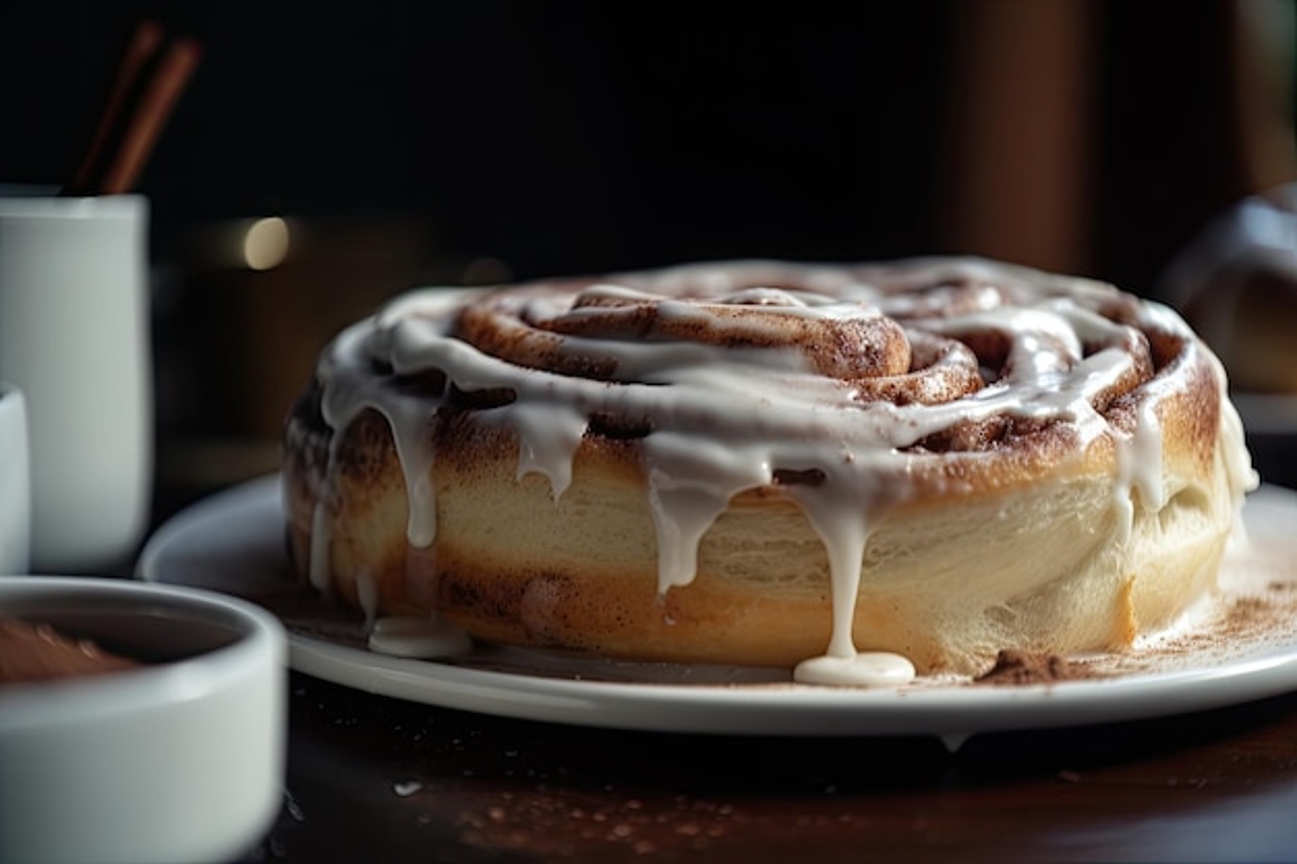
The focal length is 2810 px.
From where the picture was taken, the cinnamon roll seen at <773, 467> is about 32 cm away.
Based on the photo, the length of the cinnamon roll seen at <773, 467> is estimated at 12 cm.
